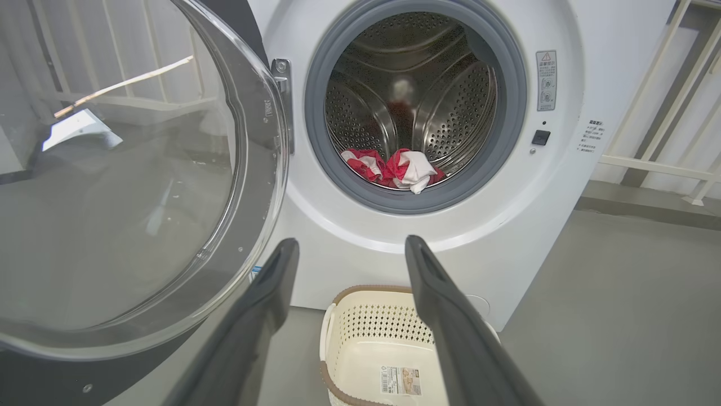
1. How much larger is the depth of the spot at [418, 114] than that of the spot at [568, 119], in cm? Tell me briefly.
About 35.3 centimetres further away.
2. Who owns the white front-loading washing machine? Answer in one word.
Unknown
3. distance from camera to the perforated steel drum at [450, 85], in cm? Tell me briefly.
Roughly 69.7 centimetres from the viewpoint.
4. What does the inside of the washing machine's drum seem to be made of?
Shiny perforated metal
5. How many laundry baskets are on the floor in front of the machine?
There is one laundry basket.
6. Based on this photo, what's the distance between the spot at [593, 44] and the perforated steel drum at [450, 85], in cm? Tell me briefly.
38.3 centimetres or so.
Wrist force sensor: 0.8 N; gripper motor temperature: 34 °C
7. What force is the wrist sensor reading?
0.8 N
